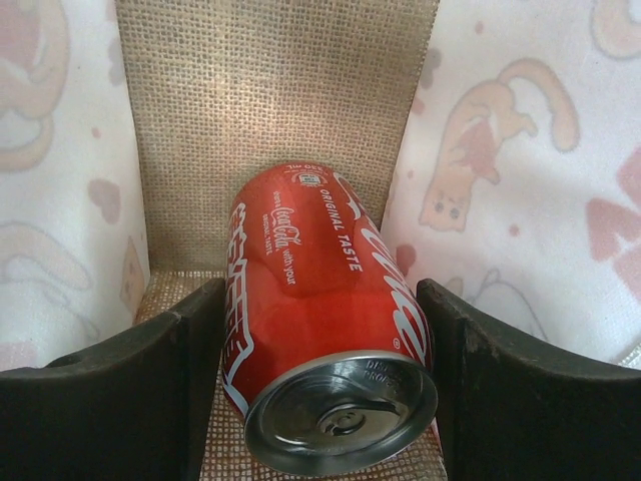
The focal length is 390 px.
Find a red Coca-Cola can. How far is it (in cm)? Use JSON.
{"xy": [328, 383], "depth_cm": 10.2}
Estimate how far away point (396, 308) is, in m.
0.11
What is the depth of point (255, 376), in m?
0.10
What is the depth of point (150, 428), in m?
0.08
